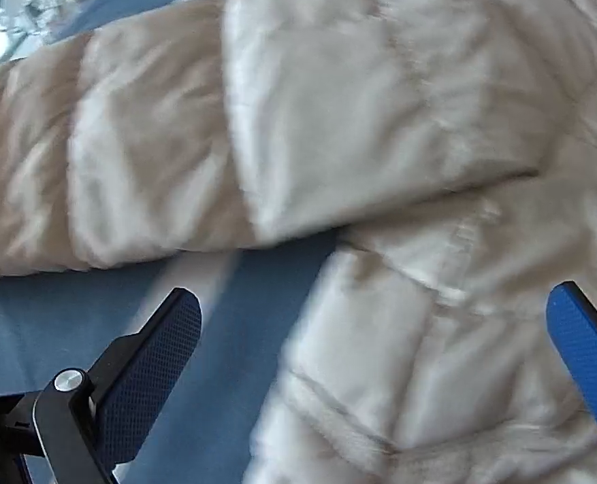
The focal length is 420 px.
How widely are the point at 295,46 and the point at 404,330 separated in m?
0.15

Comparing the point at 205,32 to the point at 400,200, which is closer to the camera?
the point at 400,200

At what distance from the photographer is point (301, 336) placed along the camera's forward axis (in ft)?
0.56

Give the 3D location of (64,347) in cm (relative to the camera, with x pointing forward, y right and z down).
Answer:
(18.3, -11.8, 5.7)

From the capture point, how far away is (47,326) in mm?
187

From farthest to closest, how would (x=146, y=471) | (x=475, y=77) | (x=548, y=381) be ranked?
1. (x=475, y=77)
2. (x=146, y=471)
3. (x=548, y=381)

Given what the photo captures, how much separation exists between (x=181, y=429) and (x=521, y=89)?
0.23m

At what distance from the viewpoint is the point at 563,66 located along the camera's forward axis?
0.21 meters

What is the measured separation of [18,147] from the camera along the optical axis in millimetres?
197

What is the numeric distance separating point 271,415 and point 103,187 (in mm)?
128

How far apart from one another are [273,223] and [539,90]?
0.16m

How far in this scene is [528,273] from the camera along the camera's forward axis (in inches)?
6.24

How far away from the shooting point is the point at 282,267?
191 millimetres

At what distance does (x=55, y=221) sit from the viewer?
187mm

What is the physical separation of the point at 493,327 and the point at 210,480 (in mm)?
133

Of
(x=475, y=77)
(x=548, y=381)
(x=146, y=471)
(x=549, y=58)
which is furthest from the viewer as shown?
(x=549, y=58)

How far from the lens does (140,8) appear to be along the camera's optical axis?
0.28 meters

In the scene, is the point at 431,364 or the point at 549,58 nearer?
the point at 431,364

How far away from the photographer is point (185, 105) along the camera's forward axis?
0.20m

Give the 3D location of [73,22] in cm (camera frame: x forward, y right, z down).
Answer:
(28.5, -20.0, -17.1)

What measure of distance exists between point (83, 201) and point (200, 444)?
124 mm

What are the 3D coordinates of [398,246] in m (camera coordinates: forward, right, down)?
(0.177, 0.042, 0.002)

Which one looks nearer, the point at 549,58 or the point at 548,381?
the point at 548,381
